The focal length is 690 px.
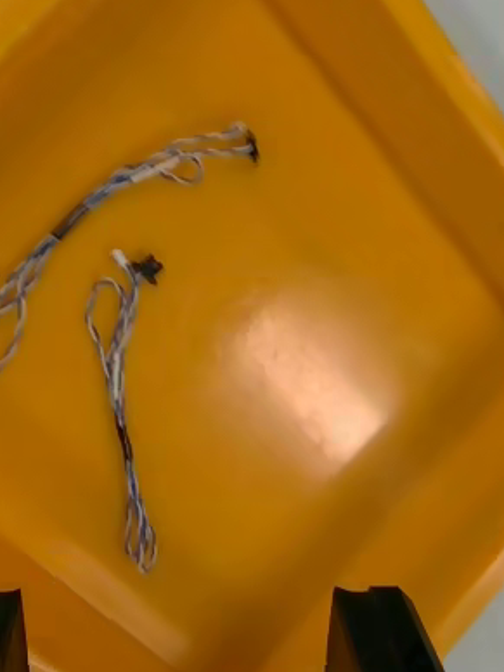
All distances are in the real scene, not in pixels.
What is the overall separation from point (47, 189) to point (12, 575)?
17.0 cm

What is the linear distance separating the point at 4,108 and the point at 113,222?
2.70 inches

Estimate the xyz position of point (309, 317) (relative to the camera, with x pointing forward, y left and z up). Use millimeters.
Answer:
(356, -29, 10)

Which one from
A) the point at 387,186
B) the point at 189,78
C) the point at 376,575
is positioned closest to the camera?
the point at 189,78

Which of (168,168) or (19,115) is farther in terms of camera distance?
(168,168)

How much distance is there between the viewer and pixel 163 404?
333mm

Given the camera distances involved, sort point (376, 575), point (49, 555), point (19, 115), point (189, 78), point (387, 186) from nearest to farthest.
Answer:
point (19, 115) < point (189, 78) < point (49, 555) < point (387, 186) < point (376, 575)

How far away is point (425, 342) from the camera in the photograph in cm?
38.9

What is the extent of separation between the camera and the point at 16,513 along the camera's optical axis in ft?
1.04

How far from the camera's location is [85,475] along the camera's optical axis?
0.33 m

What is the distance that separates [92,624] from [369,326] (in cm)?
20.2

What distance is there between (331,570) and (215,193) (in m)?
0.22

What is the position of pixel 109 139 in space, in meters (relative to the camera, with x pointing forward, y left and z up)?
(0.296, 0.063, 0.088)

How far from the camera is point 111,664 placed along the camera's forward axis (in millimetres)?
316

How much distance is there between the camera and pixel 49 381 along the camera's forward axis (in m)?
0.31

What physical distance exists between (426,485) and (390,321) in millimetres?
98

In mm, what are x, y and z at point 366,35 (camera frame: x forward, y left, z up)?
(291, -49, 130)

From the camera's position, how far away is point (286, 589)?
38.6 cm

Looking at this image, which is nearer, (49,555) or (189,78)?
(189,78)

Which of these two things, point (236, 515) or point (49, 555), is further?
point (236, 515)

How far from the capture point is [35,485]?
31.7 centimetres

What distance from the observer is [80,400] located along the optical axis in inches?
12.45

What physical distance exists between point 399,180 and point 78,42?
0.579 ft
